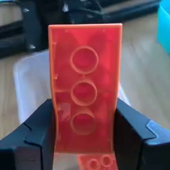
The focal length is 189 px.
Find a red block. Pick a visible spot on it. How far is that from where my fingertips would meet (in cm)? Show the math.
Where the fingertips would meet: at (80, 106), depth ≈ 10.9 cm
Red block: at (85, 69), depth ≈ 8.4 cm
Ahead = object depth - fingertip depth = 8.4 - 10.9 = -2.5 cm
Right of the fingertips ≈ 0.0 cm
Down from the fingertips ≈ -2.1 cm
Distance = sqrt(ahead^2 + right^2 + down^2) = sqrt((-2.5)^2 + 0.0^2 + (-2.1)^2) = 3.3 cm
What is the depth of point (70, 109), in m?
0.088
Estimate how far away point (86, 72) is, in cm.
8.3
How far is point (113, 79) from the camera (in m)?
0.084
